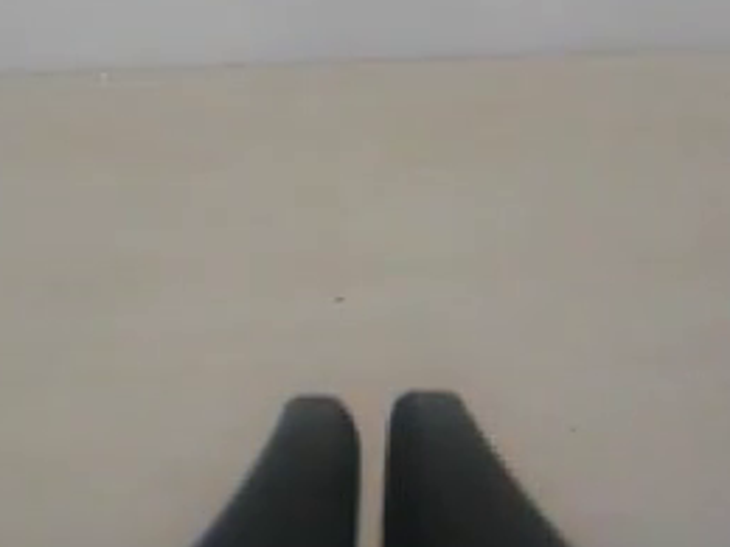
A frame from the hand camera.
Could you estimate how far the surface at 237,51 is from the camera?
0.663m.

please estimate depth for the surface at 192,102
0.626m.

From where the camera sits, does the surface at 51,136 lie nearer than the surface at 596,458?
No.

For this image, is the surface at 301,318 less than 0.3m away from the camera?
No.

Of the two, the surface at 397,211 and the surface at 355,88, which is closest to the camera?
The surface at 397,211.

Not the pixel distance, the real one: how far is the surface at 192,102 from the surface at 397,211?
0.150m.

